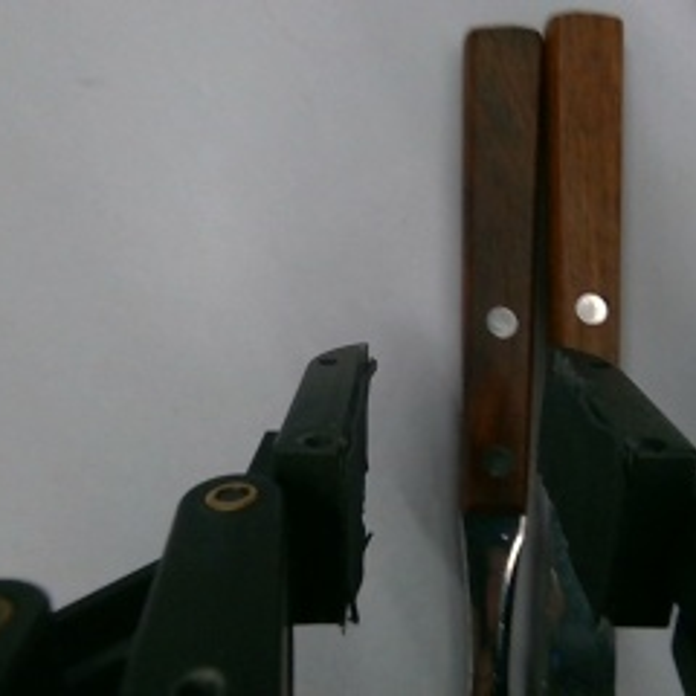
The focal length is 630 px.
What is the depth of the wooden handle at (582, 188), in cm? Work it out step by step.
True span: about 1.4 cm
Edge pixels: (549, 188), (619, 188)
Apparent span = 619 - 549 = 70 px
Depth = focal length * true span / apparent span = 630 * 1.4 / 70 = 12.6 cm
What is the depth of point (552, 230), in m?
0.128
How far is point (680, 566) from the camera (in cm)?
7.2
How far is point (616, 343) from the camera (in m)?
0.126
